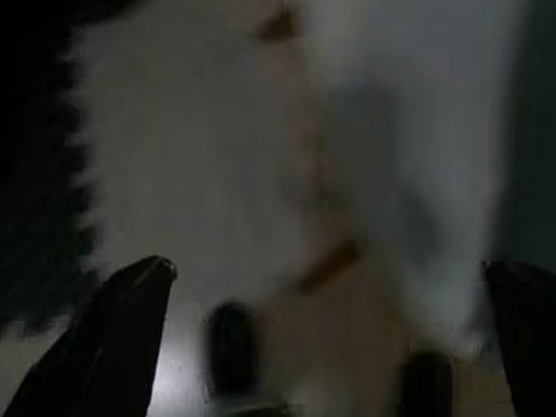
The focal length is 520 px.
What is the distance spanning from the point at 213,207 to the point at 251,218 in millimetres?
49

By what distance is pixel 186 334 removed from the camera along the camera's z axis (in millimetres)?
612

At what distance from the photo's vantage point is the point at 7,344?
1.922ft

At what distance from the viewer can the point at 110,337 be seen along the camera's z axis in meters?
0.079

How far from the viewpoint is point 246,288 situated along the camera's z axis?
630 mm

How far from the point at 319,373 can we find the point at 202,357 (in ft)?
0.459

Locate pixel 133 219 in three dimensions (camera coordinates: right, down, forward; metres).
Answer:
(-0.174, 0.014, 0.631)

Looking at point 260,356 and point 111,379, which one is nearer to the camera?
point 111,379

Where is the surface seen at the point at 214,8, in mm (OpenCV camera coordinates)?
(-95, -303, 798)

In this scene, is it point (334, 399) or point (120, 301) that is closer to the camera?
point (120, 301)

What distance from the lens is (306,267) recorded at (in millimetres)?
646

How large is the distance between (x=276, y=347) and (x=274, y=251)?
0.377ft

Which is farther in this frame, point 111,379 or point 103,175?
point 103,175

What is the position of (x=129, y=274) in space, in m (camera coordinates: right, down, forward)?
(-0.027, 0.012, 0.096)

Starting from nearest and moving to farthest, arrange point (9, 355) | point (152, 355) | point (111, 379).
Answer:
1. point (111, 379)
2. point (152, 355)
3. point (9, 355)

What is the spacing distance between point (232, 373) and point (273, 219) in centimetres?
19.0

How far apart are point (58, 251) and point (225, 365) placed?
23.3 cm

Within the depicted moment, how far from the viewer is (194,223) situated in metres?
0.640

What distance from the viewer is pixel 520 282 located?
0.305 ft

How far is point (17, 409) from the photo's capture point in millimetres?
70

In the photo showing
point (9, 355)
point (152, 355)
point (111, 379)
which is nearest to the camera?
point (111, 379)

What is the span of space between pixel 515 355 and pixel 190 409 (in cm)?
55.9

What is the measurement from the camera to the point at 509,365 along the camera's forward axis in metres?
0.098
